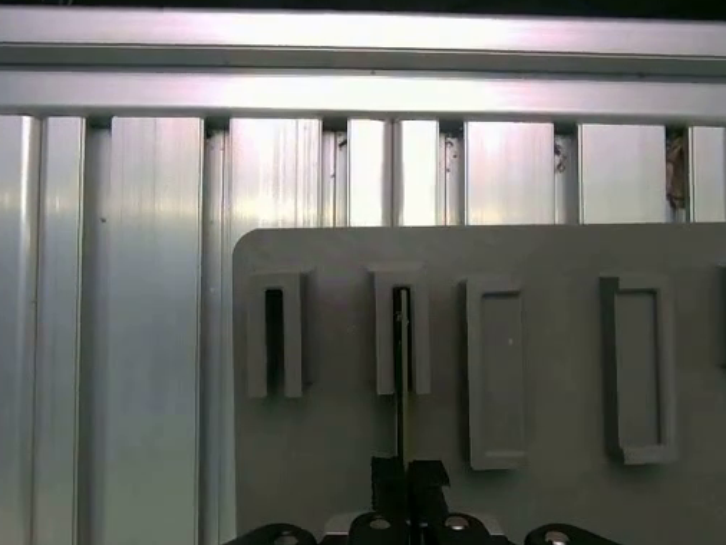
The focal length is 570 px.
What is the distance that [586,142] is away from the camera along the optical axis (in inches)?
7.66

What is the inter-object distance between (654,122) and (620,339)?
0.260 feet

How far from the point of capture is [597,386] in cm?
18.4

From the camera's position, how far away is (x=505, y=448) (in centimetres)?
17.4

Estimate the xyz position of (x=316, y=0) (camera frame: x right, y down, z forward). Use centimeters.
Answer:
(-8.5, -49.8, 102.8)

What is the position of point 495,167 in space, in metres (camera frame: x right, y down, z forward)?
(0.046, -0.036, 0.194)

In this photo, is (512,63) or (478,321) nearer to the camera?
(478,321)

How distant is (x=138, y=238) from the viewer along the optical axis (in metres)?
0.191

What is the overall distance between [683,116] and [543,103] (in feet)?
0.165

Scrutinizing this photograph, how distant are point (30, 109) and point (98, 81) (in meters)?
0.024

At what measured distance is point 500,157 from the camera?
0.637 ft

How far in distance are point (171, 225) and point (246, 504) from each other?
9.4 centimetres

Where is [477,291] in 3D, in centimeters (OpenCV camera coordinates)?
(3.5, 0.6, 17.4)

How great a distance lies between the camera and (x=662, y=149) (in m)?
0.195

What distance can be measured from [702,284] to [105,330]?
0.653 ft

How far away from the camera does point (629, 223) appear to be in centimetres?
18.8

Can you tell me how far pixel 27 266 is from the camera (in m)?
0.190

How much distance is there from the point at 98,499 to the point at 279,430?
0.215 ft

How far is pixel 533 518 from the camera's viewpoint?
7.20 inches
